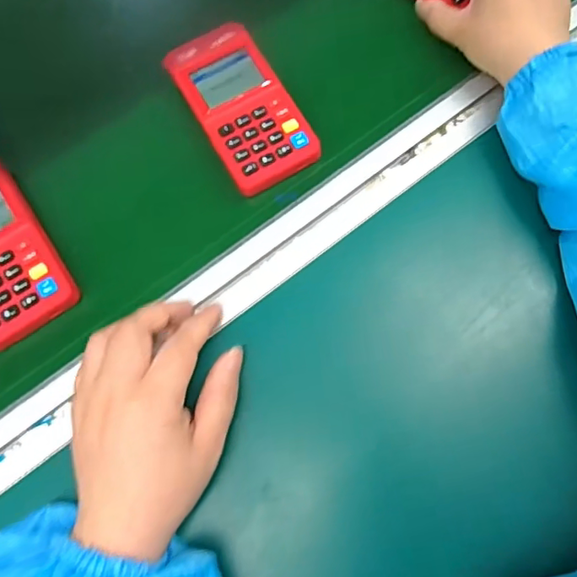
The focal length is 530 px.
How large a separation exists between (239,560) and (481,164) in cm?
32.3

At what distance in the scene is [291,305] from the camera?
380 millimetres

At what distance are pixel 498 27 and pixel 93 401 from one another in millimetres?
368

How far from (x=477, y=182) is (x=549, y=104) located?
74 mm

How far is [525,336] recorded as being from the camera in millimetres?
359

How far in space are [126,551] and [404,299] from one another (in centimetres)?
23.4

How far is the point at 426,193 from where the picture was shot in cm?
39.3

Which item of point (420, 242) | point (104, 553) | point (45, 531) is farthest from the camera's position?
point (420, 242)

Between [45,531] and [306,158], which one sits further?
[306,158]

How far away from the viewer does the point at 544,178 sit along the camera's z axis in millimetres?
347

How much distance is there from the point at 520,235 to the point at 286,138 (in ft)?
0.618

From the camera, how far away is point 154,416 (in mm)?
303

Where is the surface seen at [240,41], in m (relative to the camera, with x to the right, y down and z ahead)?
(-0.036, -0.195, 0.415)

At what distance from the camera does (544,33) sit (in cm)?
35.6

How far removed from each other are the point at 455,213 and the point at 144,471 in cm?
27.1

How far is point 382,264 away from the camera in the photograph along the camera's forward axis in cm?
39.0

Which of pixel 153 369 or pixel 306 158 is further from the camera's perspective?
pixel 306 158

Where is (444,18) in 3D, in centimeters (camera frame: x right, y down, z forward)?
(12.4, -21.3, 40.1)

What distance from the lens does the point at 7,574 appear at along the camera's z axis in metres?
0.281

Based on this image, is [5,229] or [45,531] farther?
[5,229]

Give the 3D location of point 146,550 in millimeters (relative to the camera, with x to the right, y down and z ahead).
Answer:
(-75, 141, 301)

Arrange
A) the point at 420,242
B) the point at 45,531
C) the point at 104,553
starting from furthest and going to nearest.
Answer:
the point at 420,242
the point at 45,531
the point at 104,553

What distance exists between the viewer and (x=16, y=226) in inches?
15.45
